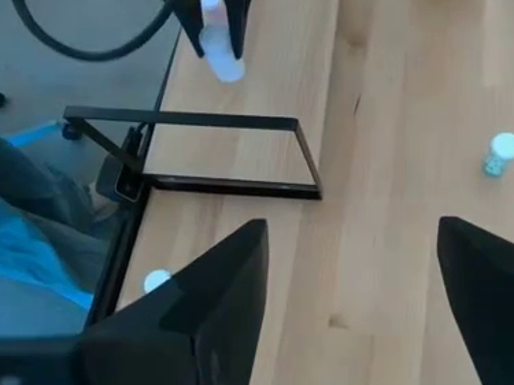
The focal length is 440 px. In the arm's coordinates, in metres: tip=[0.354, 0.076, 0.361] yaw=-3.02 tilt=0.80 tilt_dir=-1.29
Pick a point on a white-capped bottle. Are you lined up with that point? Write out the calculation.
White-capped bottle: pixel (228, 67)
Going straight down, the gripper lands at: (386, 330)
Error right in the image ≈ -0.141 m
Error up in the image ≈ 0.243 m
Image right, in the arm's axes = (cos(yaw), sin(yaw)) = (cos(-3.02), sin(-3.02)) = (-0.993, -0.121)
Image up, in the arm's axes = (-sin(yaw), cos(yaw)) = (0.121, -0.993)
Move = error right × image right + error up × image up = -0.141 × (-0.993, -0.121) + 0.243 × (0.121, -0.993) = (0.169, -0.224) m
New position = tip + move = (0.354, 0.076) + (0.169, -0.224) = (0.523, -0.148) m
Length of the move = √(0.169² + (-0.224)²) = 0.281 m
Lined up (within 0.02 m)? 0.281 ≥ 0.02, so no
